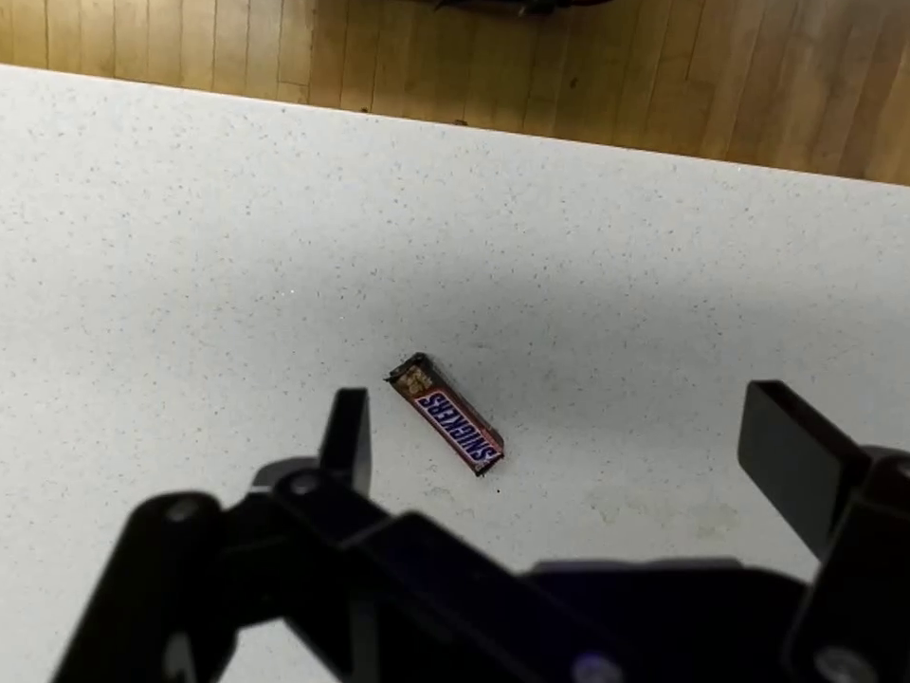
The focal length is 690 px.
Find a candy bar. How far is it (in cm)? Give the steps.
Pixel: (446, 415)
Opposite edges: (401, 363), (497, 462)
Span in pixels = sqrt((497 - 401)**2 + (462 - 363)**2) = 138 px
Actual span ~ 11.2 cm
Distance from the camera = focal length * actual span / span in pixels = 690 * 11.2 / 138 = 56.0 cm
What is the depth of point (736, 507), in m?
0.598
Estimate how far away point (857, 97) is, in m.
1.350
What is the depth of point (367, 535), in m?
0.094
